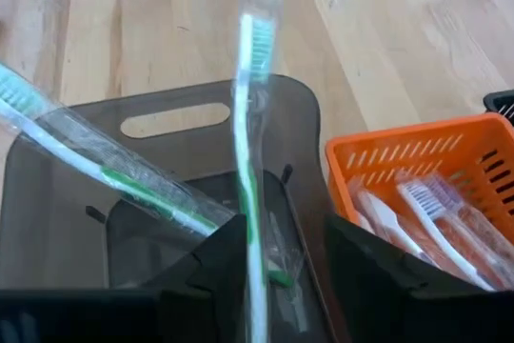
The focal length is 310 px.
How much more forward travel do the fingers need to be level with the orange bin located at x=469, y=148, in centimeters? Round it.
9cm
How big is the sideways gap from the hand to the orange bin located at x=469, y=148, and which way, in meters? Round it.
0.13m right
